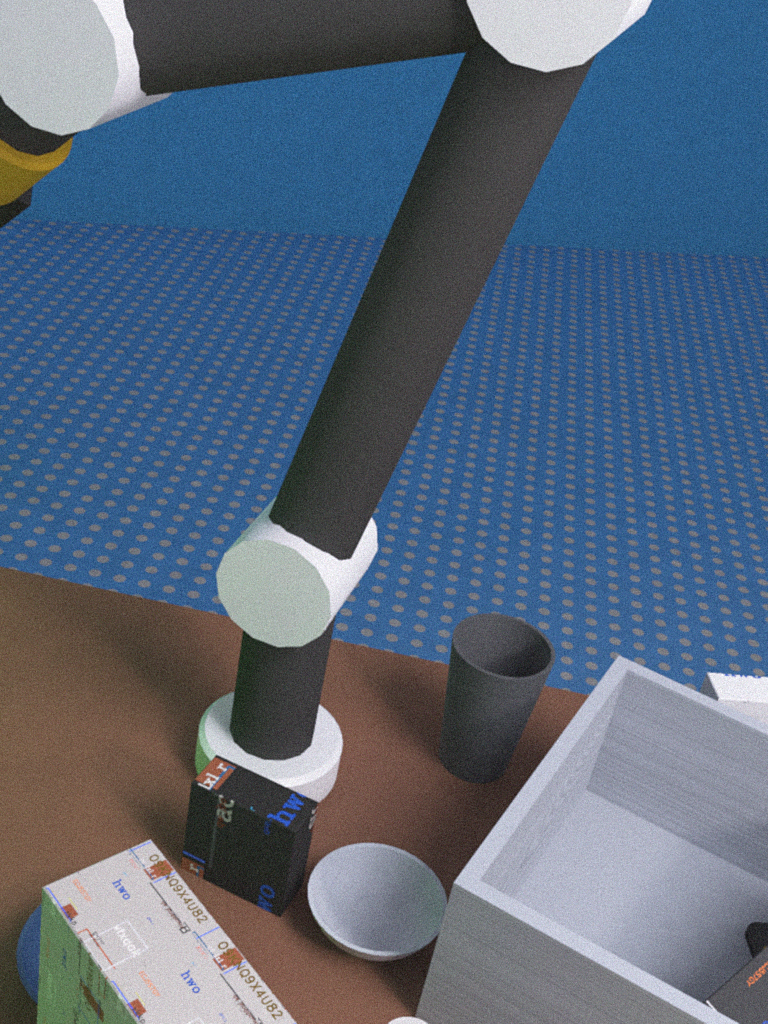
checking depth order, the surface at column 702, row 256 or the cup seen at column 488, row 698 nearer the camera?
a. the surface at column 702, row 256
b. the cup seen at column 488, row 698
b
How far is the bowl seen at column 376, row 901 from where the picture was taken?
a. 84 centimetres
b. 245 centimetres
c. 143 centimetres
a
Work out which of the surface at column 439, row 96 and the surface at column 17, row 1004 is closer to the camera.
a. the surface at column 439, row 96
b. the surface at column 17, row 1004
b
